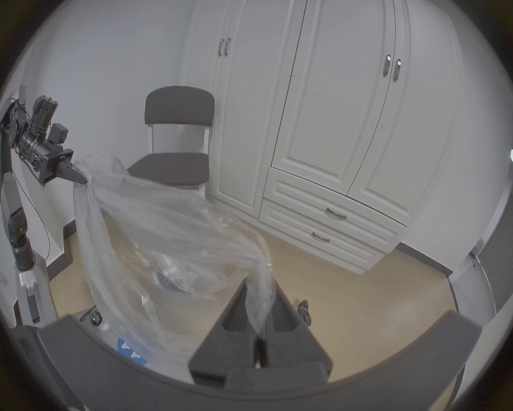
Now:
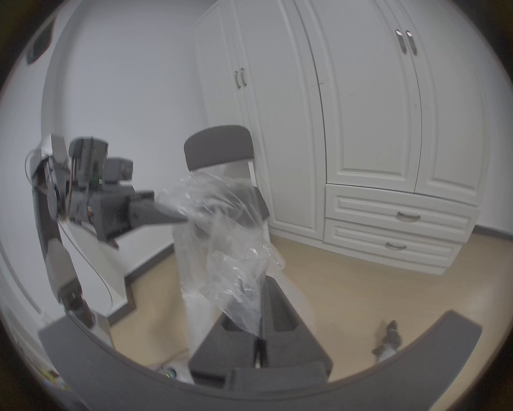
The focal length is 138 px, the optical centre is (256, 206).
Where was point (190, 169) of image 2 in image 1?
[146, 123]
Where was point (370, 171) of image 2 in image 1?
[311, 166]
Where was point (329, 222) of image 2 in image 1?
[265, 203]
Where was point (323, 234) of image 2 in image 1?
[259, 212]
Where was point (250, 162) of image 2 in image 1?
[207, 129]
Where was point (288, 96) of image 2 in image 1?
[260, 78]
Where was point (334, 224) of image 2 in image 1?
[270, 205]
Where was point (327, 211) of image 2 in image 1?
[266, 192]
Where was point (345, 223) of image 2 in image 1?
[280, 207]
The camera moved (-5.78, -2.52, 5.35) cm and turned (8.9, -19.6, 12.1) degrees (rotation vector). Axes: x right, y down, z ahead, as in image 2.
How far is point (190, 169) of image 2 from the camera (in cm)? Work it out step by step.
Match in image 1: (146, 123)
Lens distortion: too large to triangulate
Depth by eye ≈ 73.2 cm
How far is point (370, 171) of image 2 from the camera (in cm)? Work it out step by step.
Match in image 1: (311, 166)
Lens distortion: too large to triangulate
Depth by eye ≈ 46.5 cm
